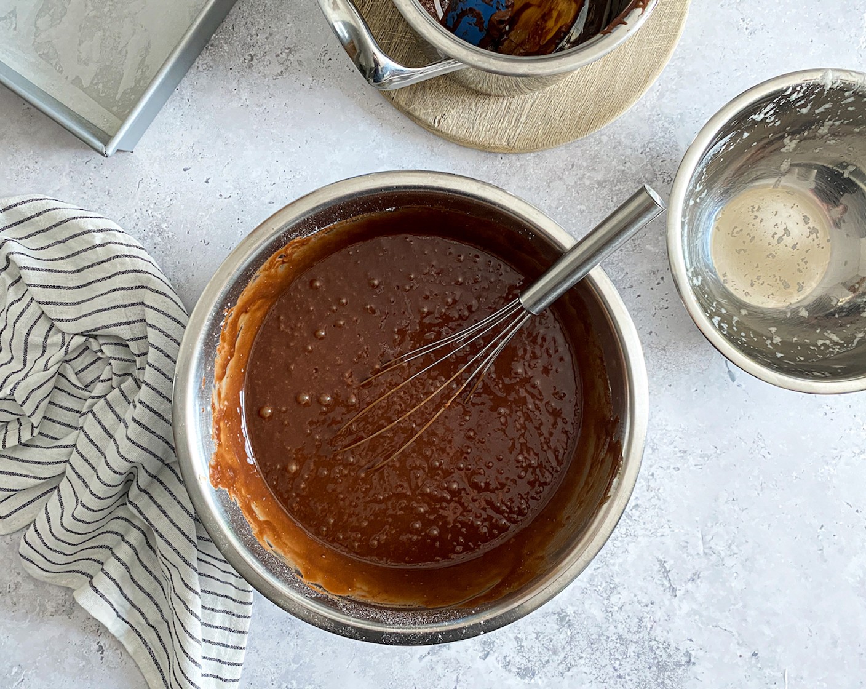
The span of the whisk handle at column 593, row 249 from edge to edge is 0.6 in.
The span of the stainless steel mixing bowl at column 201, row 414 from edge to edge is 10.3 in.
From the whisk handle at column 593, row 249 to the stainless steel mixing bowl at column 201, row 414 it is 9.3 in.
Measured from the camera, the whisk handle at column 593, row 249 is 20.4 in away.
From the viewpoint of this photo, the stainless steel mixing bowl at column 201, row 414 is 21.8 in away.
